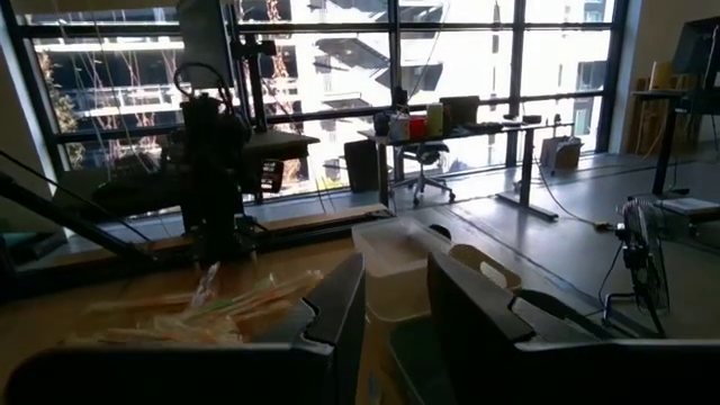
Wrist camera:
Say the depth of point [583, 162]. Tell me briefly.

Point [583, 162] sits about 4.76 m away.

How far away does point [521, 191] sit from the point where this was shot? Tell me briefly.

Estimated at 3.35 m.

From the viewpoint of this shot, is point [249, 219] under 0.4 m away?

no

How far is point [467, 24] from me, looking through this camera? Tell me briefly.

The camera is 3.96 m from point [467, 24].

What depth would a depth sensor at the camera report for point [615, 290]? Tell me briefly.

2.00 m or so.

